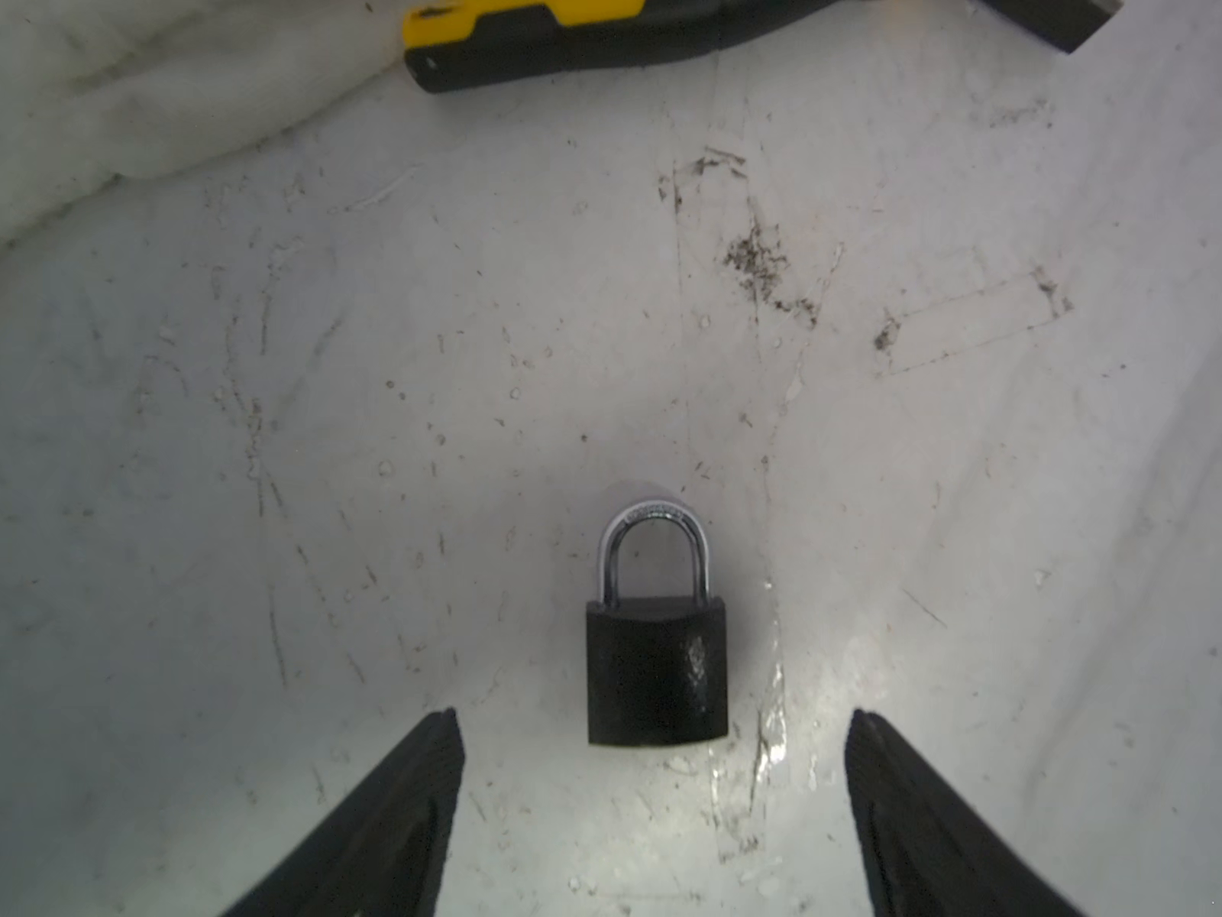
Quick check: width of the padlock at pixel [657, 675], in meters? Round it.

0.03 meters.

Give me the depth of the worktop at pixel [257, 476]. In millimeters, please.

121 millimeters.

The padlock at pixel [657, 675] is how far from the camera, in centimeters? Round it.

11 centimeters.

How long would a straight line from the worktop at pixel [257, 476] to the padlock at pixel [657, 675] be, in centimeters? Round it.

10 centimeters.

